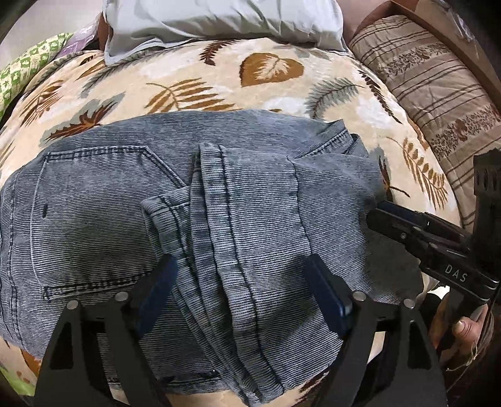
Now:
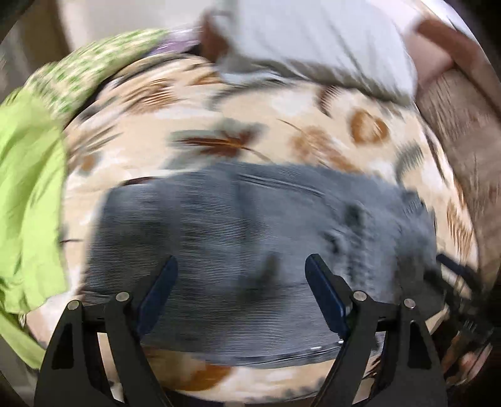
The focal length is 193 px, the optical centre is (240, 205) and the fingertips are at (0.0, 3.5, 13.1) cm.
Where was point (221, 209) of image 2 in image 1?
[27, 198]
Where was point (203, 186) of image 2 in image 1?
[17, 179]
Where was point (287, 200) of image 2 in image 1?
[92, 169]
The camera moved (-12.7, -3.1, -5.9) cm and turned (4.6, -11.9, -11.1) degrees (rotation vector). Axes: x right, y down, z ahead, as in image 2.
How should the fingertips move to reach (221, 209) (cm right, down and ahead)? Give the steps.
Match in image 1: (27, 198)
Lens distortion: too large to triangulate
Depth by eye ≈ 17.1 cm
Right of the camera = (x - centre x) · depth / focal length = (221 - 240) · 17.1 / 193 = -1.7 cm
Down from the camera = (y - centre y) · depth / focal length = (209 - 205) · 17.1 / 193 = 0.4 cm
Offset = (right, down, depth) - fingertips = (-1.7, 0.4, 17.1) - (0.0, 3.5, 13.1) = (-1.7, -3.1, 4.0) cm
Between the fingers? no
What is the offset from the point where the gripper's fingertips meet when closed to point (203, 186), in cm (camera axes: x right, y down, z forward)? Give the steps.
Match in image 1: (17, 179)
Lens distortion: too large to triangulate
Depth by eye ≈ 17.9 cm
Right of the camera ≈ -3.6 cm
Down from the camera ≈ -1.8 cm
Offset = (right, down, depth) - fingertips = (-3.6, -1.8, 17.9) - (0.0, 3.5, 13.1) = (-3.6, -5.3, 4.8) cm
Between the fingers? no
